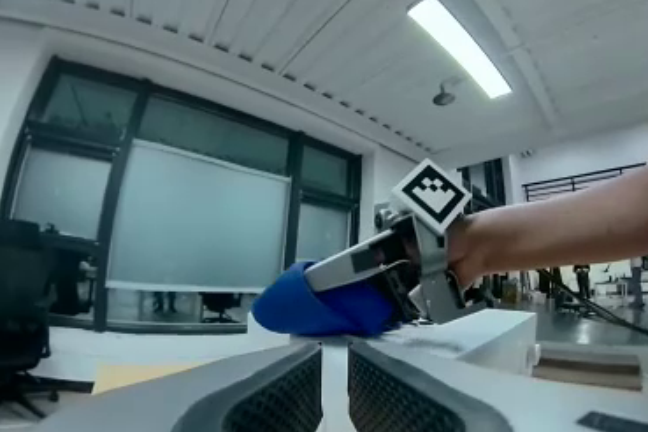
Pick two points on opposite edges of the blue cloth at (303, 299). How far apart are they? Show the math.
Actual size ≈ 13.9 cm
Edge pixels: (257, 299), (387, 299)
Apparent size = 387 - 257 = 130 px
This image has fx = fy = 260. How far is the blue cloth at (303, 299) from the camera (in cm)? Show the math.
Depth = focal length × actual size / apparent size = 260 × 13.9 / 130 = 27.8 cm
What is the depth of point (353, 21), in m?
1.85
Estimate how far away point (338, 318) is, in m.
0.26
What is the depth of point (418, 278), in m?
0.25
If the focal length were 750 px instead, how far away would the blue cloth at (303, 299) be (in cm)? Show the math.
Depth = focal length × actual size / apparent size = 750 × 13.9 / 130 = 80.2 cm
